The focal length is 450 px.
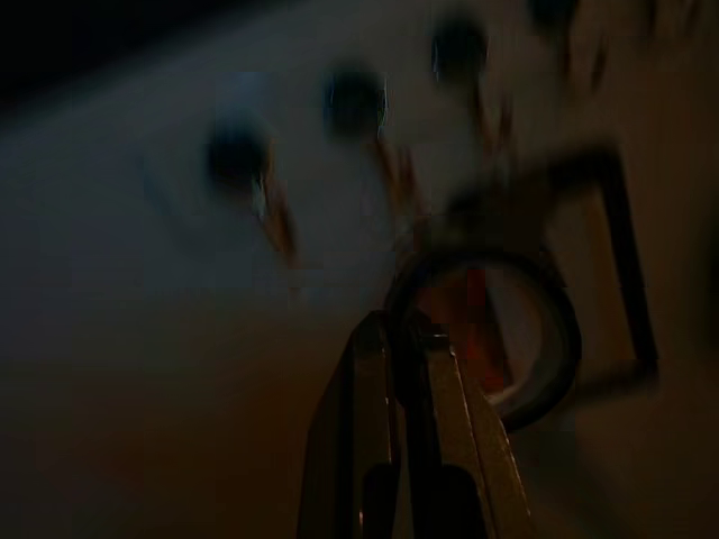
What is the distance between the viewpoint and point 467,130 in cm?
17.0

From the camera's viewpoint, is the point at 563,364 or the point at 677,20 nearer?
the point at 563,364

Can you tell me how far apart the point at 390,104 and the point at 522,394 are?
0.108 m

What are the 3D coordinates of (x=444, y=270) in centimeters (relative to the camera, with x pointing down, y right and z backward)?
(0.0, 2.0, -10.5)

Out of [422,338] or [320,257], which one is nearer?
[422,338]

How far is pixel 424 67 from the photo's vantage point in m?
0.162

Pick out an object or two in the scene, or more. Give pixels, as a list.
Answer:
- round key ring (494, 338)

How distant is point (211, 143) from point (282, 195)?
2.9cm

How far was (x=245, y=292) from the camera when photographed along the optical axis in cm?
16.1

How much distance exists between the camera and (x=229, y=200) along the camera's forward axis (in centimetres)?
15.5

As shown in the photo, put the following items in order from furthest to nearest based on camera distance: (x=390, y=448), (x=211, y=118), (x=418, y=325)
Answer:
(x=211, y=118), (x=418, y=325), (x=390, y=448)

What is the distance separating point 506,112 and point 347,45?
0.065 meters

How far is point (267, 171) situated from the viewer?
157 mm

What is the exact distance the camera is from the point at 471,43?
16.2cm

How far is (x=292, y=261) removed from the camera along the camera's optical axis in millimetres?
164

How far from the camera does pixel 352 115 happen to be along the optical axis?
16.0 centimetres

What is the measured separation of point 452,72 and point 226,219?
0.097 m

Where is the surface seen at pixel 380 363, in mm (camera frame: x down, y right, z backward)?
(18, 4, -86)
